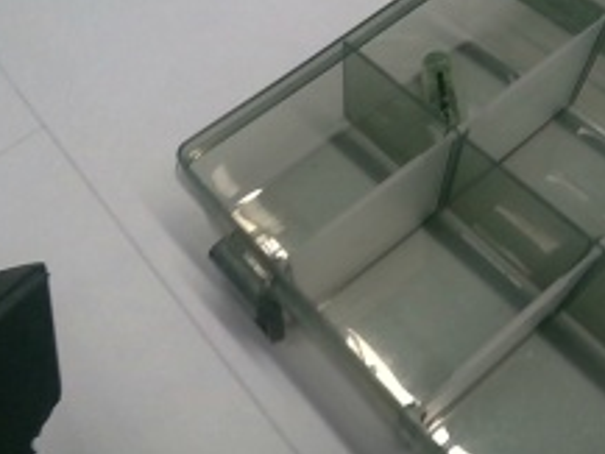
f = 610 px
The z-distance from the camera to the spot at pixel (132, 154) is 22.6 cm.
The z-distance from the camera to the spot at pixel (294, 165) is 21.6 cm.
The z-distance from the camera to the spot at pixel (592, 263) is 15.1 cm.
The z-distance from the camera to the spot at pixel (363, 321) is 18.6 cm.
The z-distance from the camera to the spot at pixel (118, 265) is 20.4 cm.
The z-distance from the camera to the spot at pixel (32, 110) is 24.1 cm.
